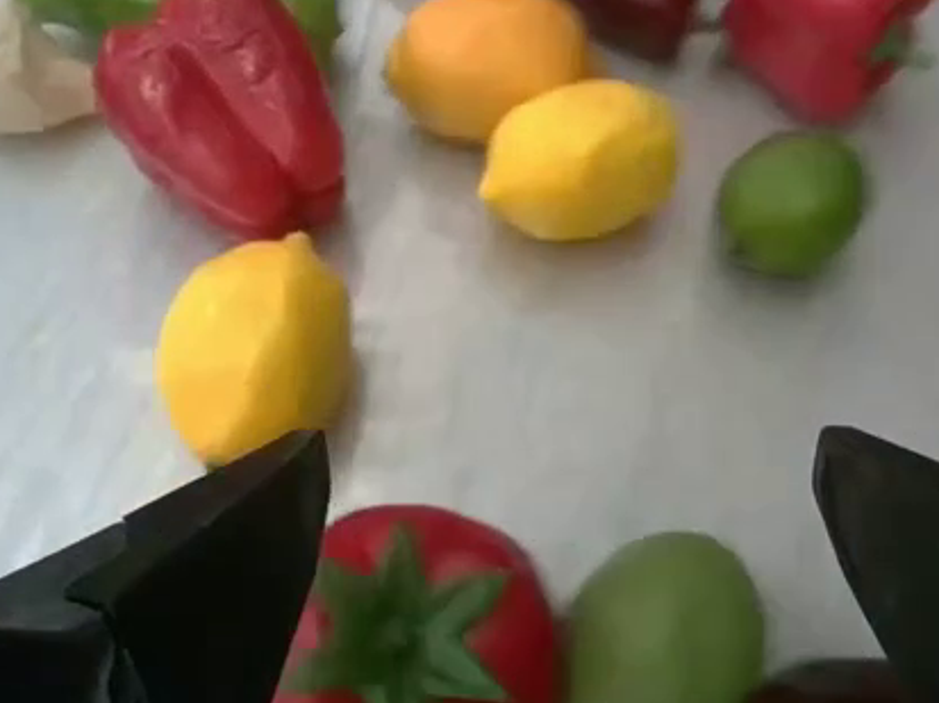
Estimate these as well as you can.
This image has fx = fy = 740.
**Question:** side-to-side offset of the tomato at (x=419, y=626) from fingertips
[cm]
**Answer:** Approximately 2.7 centimetres left.

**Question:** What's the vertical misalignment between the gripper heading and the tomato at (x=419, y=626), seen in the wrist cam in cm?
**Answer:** 4.7 centimetres down in the tool frame.

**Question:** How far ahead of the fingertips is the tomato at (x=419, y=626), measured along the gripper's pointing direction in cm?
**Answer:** The tomato at (x=419, y=626): 1.9 centimetres.

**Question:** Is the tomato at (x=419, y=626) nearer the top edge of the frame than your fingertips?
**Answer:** No.

